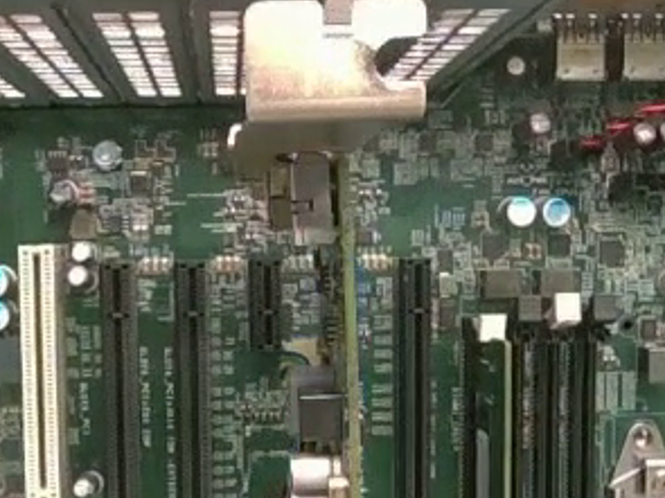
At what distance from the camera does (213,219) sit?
0.25m

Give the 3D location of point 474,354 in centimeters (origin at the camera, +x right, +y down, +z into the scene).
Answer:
(3.8, 2.9, 24.5)

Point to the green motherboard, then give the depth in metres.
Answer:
(661, 242), 0.261 metres

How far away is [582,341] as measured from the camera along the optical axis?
9.89 inches

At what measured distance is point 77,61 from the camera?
18.9 cm

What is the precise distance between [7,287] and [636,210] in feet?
0.58

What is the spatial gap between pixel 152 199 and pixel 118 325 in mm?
36

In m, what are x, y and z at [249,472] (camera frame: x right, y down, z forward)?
(-0.024, 0.063, 0.247)

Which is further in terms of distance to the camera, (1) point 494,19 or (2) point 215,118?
(2) point 215,118

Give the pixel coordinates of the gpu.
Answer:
(325, 436)

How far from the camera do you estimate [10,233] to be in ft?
0.79

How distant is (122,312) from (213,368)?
0.099 ft

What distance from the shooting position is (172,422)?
9.64 inches

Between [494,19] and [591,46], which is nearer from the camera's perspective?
[494,19]

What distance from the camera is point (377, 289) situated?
0.25m

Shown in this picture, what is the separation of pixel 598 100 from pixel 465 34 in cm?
9.4

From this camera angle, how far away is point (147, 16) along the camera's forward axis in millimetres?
156

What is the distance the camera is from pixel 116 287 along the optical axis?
235 mm
